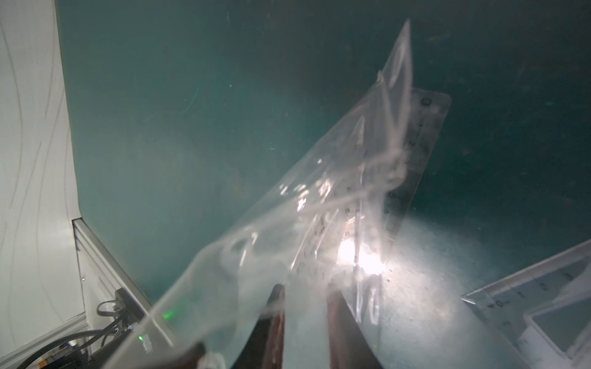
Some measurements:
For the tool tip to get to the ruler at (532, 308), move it eleven centimetres right, one centimetre down and zero centimetres forward.
